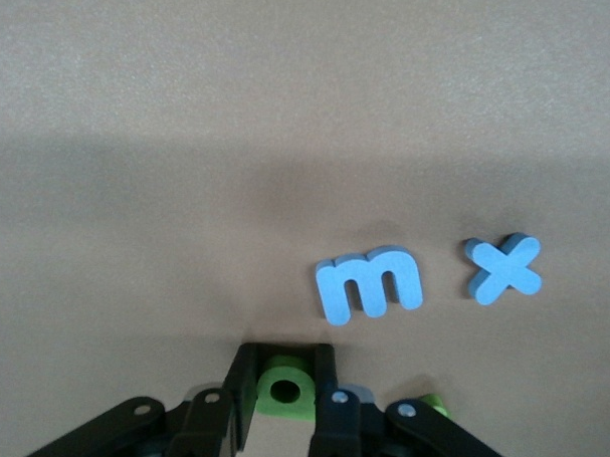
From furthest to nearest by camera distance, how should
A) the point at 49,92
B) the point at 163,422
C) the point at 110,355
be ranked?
1. the point at 110,355
2. the point at 49,92
3. the point at 163,422

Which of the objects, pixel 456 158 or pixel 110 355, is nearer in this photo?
pixel 456 158

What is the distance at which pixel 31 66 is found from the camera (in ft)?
0.434

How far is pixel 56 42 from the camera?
0.428ft

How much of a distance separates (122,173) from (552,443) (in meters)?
0.206

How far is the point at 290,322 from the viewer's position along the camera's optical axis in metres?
0.152

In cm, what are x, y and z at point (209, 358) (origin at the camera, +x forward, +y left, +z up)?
(15.7, 3.9, -5.2)

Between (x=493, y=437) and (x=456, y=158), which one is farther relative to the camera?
(x=493, y=437)

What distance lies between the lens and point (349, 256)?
0.142 meters

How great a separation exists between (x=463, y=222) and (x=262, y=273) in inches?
3.02

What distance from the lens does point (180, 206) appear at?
142 millimetres

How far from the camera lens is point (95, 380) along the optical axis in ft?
0.525

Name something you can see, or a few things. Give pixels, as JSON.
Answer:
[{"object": "hooked green letter", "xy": [434, 402]}]

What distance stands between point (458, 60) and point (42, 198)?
0.507 feet

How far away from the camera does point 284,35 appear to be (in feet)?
0.421

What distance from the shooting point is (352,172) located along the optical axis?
13.8 cm

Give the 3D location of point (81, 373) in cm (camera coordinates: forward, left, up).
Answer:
(15.9, 9.2, -6.0)

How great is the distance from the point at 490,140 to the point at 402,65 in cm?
4.0
